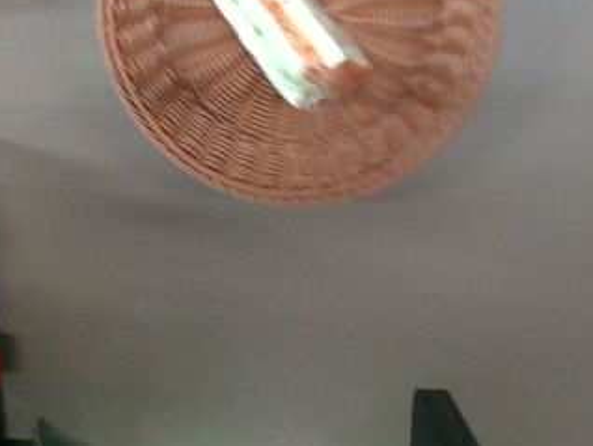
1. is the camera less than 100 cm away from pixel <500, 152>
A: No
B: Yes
B: Yes
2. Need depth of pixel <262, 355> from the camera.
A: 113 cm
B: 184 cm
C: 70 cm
C: 70 cm
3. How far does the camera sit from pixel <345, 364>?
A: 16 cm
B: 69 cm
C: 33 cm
B: 69 cm
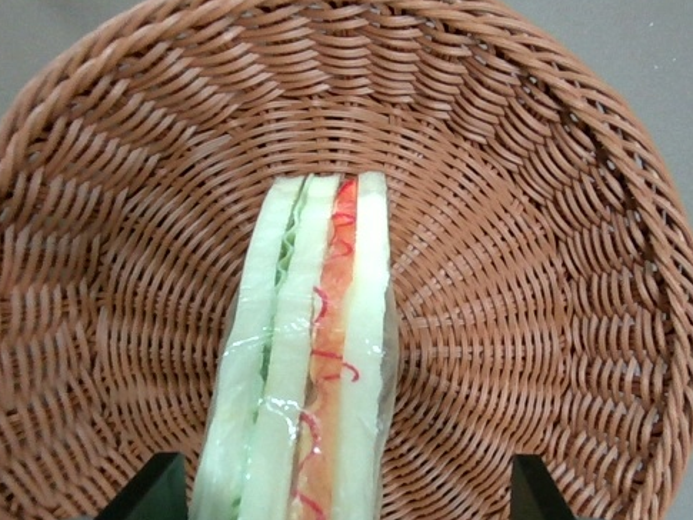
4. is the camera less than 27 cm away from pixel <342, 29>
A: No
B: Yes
B: Yes
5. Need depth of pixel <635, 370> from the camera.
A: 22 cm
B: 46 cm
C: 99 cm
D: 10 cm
A: 22 cm
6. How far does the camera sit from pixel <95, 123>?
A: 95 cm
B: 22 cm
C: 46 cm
B: 22 cm
